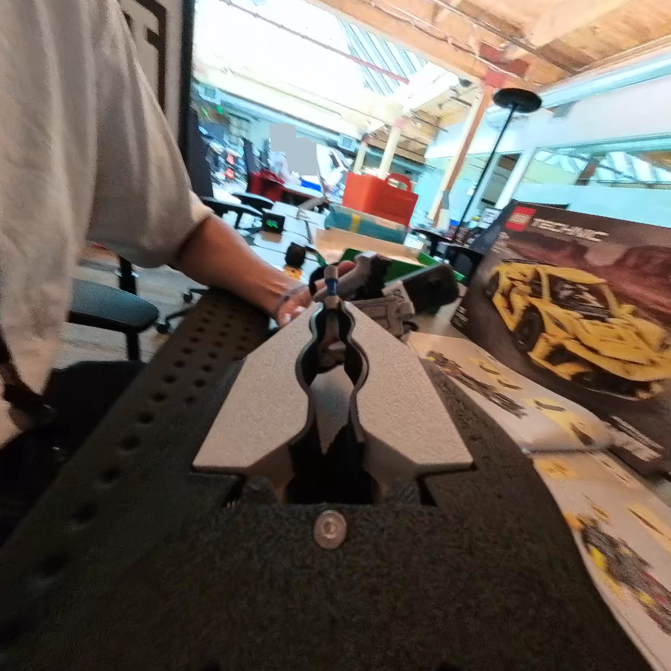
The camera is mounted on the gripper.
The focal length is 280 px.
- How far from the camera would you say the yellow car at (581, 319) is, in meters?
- The depth is 0.409 meters.
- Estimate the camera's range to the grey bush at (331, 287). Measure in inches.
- Its depth is about 5.5 inches.
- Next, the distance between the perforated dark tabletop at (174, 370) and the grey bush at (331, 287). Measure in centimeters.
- It comes to 18.1 centimeters.
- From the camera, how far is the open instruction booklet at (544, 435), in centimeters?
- Approximately 31.6 centimeters.
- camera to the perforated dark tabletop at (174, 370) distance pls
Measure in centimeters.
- Its depth is about 24.4 centimeters.
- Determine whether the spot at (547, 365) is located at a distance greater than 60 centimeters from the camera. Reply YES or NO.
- NO
